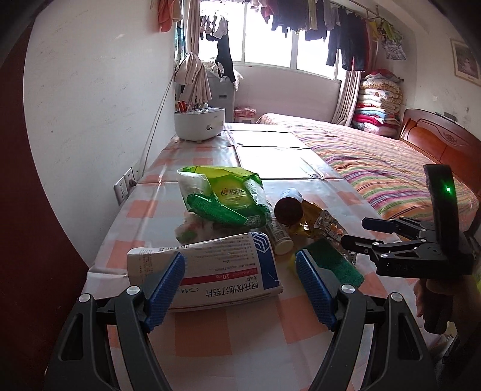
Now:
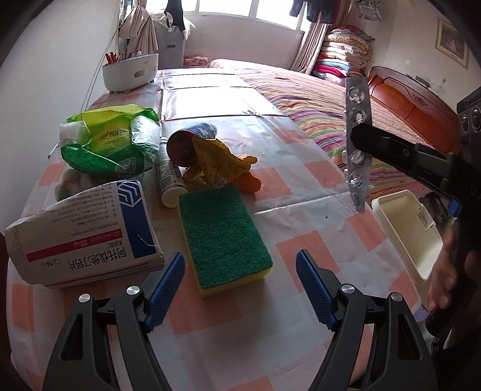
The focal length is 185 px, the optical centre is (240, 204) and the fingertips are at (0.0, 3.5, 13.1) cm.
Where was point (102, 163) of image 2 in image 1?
[235, 217]
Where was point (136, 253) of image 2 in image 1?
[265, 285]
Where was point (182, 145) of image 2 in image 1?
[290, 208]
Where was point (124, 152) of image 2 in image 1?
[248, 210]
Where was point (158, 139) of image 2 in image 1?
[267, 201]
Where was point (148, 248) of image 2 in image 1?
[274, 282]
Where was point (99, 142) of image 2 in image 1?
[221, 196]
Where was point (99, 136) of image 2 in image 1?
[219, 191]
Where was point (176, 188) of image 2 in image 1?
[288, 240]
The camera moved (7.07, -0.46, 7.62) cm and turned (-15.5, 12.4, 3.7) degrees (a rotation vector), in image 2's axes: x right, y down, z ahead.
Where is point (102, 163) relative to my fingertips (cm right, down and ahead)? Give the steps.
In image 1: (235, 217)
Lens distortion: too large to triangulate
Depth by eye: about 13.0 cm
Right of the camera: about -12.4 cm
Down from the camera: about -3.7 cm
Offset = (right, down, depth) - fingertips = (-12.4, -3.7, 13.0) - (0.0, 3.5, 13.1) = (-12.4, -7.2, -0.1) cm
Would closing now pinch that exact spot? no
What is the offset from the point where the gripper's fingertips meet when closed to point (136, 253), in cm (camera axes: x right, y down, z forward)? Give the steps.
In image 1: (265, 285)
Lens distortion: too large to triangulate
Depth by eye: about 12.6 cm
Right of the camera: about -8.2 cm
Down from the camera: about 3.9 cm
Offset = (right, down, depth) - fingertips = (-8.2, 3.9, 12.6) - (0.0, 3.5, 13.1) = (-8.2, 0.4, -0.5) cm
Would closing now pinch that exact spot? no
